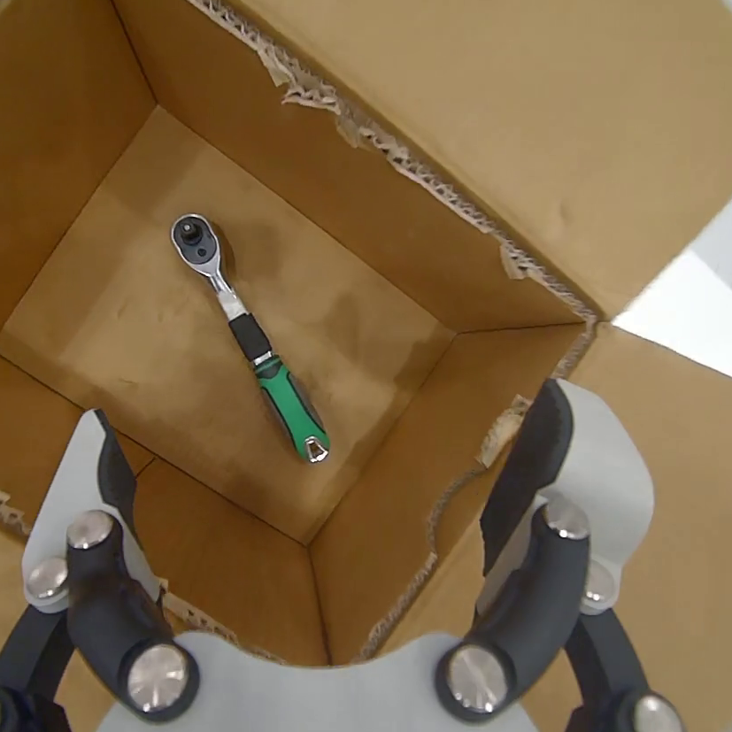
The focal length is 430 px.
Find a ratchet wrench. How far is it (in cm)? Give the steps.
Pixel: (250, 336)
Endpoints: (182, 216), (322, 461)
Size in the image = sqrt((322 - 182)^2 + (461 - 216)^2) = 282 px
Real size ≈ 20.5 cm
Distance from the camera = focal length * real size / size in the image = 430 * 20.5 / 282 = 31.3 cm
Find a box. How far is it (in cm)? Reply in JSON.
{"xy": [48, 164], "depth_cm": 24.0}
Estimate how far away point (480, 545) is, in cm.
19.9
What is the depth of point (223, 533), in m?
0.282
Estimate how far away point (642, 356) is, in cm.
18.8
